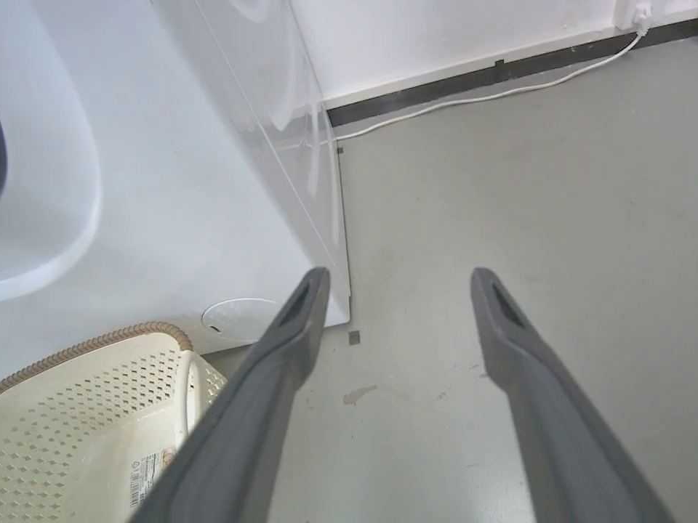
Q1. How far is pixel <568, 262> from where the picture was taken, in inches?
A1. 19.0

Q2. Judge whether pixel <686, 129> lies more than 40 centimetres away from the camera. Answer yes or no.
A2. Yes

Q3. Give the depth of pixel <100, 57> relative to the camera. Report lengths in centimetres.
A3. 21.3

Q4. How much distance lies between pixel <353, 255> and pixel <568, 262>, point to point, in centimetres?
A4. 33.4

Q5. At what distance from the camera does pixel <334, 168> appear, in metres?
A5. 0.683

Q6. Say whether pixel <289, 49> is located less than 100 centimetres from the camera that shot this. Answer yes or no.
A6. Yes

